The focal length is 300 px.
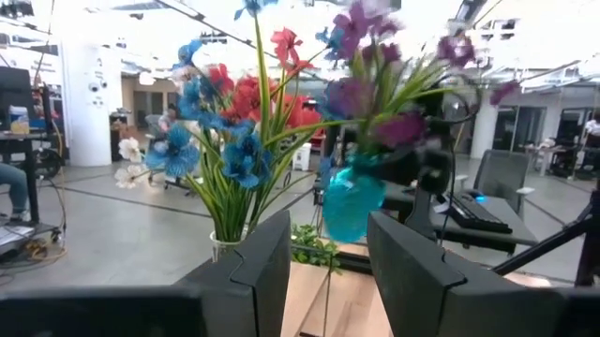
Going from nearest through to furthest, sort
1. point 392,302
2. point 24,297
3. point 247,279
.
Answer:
1. point 24,297
2. point 247,279
3. point 392,302

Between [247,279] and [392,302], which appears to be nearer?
[247,279]

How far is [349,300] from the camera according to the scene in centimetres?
65.1

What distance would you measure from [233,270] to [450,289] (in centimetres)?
4.3

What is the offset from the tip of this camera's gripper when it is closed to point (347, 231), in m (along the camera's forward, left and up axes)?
(0.322, -0.053, -0.067)

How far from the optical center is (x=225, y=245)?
0.263 m

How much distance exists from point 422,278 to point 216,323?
0.047 m

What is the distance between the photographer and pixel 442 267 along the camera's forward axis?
66mm

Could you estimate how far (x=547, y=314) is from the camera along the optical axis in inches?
1.45

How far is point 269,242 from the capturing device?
0.079 m

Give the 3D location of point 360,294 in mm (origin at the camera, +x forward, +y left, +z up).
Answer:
(672, -128, -274)

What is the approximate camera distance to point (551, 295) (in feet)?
0.120

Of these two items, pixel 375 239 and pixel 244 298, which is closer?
pixel 244 298

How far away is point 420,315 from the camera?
0.225 feet

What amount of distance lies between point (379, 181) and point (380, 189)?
1.2 cm

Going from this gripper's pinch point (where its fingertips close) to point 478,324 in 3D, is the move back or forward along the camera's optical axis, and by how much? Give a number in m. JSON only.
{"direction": "back", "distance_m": 0.060}

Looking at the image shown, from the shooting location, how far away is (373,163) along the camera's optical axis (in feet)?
1.355

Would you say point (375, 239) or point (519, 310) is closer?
point (519, 310)

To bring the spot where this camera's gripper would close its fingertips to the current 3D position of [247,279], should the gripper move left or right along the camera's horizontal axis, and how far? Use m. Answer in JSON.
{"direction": "left", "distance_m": 0.021}

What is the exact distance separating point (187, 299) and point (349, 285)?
722 mm

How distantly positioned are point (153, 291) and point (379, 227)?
0.229ft

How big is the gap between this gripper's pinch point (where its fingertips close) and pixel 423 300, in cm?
4.7

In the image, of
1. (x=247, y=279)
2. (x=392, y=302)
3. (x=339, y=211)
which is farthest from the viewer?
(x=339, y=211)

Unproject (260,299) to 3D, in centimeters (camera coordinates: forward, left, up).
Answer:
(6.1, 0.9, -2.6)

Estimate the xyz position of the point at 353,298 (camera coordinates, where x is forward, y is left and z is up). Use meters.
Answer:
(0.656, -0.111, -0.276)

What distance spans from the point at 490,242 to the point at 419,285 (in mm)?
946

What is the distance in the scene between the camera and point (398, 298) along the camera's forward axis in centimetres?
8.0
